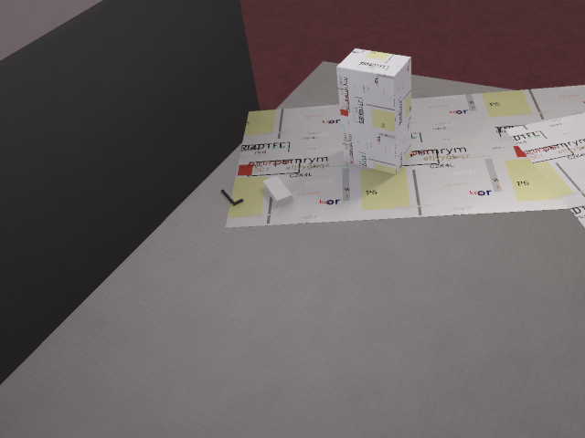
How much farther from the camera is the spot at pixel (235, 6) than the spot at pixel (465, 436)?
65.1 cm.
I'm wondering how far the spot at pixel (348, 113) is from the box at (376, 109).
4.9 cm.
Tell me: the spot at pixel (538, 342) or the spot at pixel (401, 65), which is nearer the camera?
The spot at pixel (538, 342).
